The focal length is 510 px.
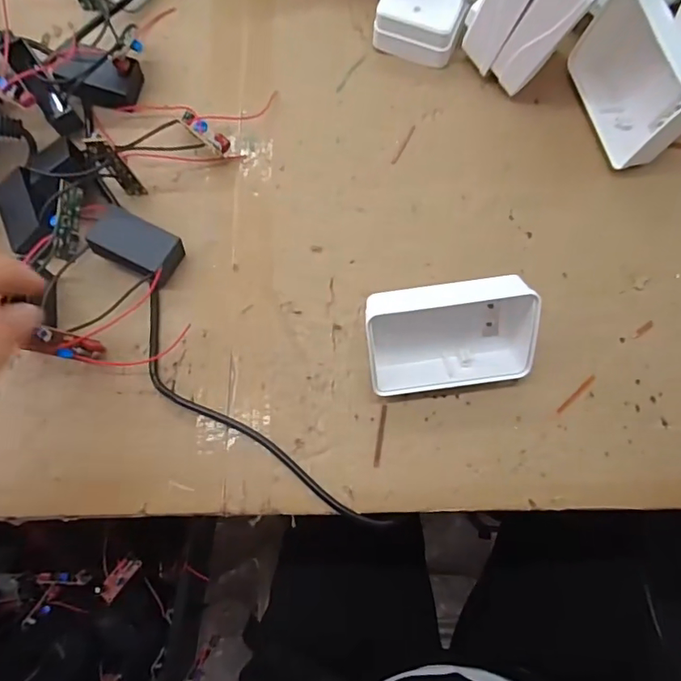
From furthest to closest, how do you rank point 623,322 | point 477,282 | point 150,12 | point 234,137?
point 150,12 → point 234,137 → point 623,322 → point 477,282

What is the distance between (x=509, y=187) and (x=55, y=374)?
0.310 m

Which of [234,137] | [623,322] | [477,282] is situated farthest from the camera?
[234,137]

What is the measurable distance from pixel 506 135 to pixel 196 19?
0.243 meters

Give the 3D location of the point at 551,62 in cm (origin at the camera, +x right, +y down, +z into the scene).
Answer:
(14.4, -18.6, 36.0)

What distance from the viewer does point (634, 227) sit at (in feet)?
1.045

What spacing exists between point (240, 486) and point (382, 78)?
0.950ft

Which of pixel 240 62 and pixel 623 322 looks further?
pixel 240 62

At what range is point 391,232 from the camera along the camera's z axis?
0.331m

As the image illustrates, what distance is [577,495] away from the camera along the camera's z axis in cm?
27.0

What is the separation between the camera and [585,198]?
324 mm

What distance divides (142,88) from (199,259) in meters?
0.142

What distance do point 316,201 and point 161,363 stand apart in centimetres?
14.4

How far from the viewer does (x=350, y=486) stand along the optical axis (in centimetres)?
28.2

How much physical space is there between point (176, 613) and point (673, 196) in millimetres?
525

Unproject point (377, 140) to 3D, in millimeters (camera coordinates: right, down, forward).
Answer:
(25, -131, 354)

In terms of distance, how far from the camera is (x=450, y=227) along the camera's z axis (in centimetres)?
33.0

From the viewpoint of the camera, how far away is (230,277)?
0.330 metres

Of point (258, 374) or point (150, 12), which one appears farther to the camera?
point (150, 12)

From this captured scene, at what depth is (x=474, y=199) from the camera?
1.102 feet

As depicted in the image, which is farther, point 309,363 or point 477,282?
point 309,363

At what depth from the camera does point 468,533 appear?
94.2cm

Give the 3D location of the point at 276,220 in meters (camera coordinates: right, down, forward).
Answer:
(-0.041, -0.076, 0.341)
